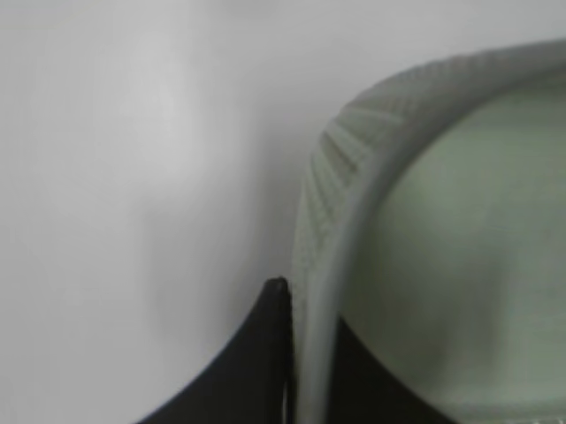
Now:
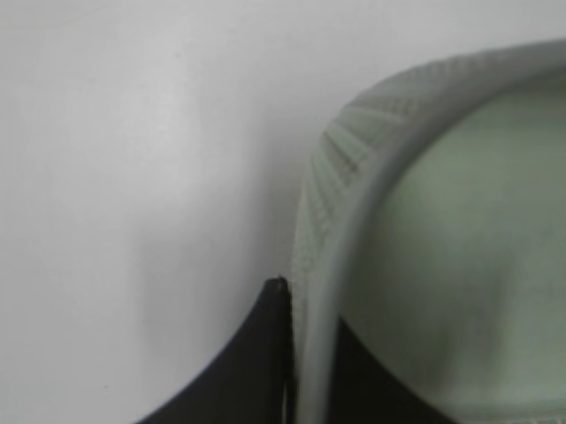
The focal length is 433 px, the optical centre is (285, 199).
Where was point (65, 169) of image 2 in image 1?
[33, 231]
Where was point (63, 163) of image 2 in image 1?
[31, 226]
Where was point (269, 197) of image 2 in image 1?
[226, 244]
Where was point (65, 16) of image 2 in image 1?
[23, 93]
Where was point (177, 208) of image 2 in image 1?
[140, 259]
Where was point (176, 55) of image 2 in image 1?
[130, 121]
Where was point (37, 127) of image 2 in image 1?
[4, 195]
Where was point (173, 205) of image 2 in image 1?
[137, 257]
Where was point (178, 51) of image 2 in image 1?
[131, 118]
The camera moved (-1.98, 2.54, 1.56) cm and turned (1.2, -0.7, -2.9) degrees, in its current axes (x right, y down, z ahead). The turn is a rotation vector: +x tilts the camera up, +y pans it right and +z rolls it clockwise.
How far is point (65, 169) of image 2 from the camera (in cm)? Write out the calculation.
Match in image 1: (33, 231)
Lens distortion: small
With the camera's turn undone = (33, 231) rotated by (-1.2, 0.7, 2.9) degrees = (38, 227)
Parallax in y = 227 - 169 = 58 px
Pixels from centre = 227 - 199 = 28 px
Depth = (focal length · move down - pixels from centre · move ahead) / parallax = (433 · 2.54 - 28 · 1.56) / 58 = (1099.82 - 43.68) / 58 = 1056.14 / 58 = 18.2 cm
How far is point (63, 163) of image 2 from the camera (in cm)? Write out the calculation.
Match in image 1: (31, 226)
Lens distortion: small
With the camera's turn undone = (31, 226) rotated by (-1.2, 0.7, 2.9) degrees = (36, 222)
Parallax in y = 222 - 163 = 59 px
Pixels from centre = 222 - 199 = 23 px
Depth = (focal length · move down - pixels from centre · move ahead) / parallax = (433 · 2.54 - 23 · 1.56) / 59 = (1099.82 - 35.88) / 59 = 1063.94 / 59 = 18.0 cm
